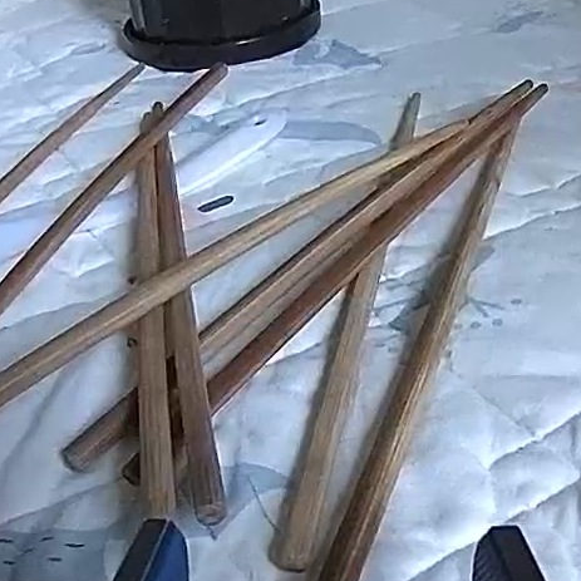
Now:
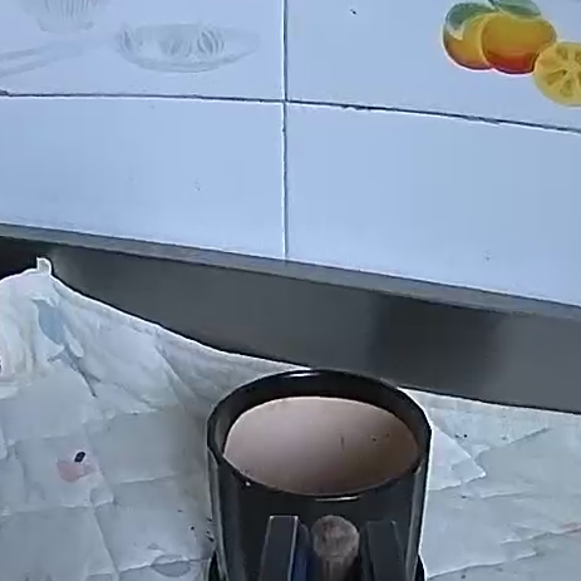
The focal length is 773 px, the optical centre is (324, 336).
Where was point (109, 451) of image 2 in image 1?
[17, 20]
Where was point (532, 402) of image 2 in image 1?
out of view
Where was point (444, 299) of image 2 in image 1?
out of view
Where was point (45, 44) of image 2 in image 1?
out of view
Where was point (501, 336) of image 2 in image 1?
out of view
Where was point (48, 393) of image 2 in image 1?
out of view
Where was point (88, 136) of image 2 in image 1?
out of view
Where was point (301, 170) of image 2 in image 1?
out of view
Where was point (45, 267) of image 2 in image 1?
out of view
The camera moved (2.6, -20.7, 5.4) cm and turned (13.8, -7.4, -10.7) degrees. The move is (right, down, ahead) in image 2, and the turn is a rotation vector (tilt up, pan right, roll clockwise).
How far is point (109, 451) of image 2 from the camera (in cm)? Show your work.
Match in image 1: (17, 20)
Lens distortion: too large to triangulate
Depth by eye ≈ 49.8 cm
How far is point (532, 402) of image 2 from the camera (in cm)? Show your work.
Match in image 1: out of view, so can't triangulate
Depth by eye ≈ 46.2 cm
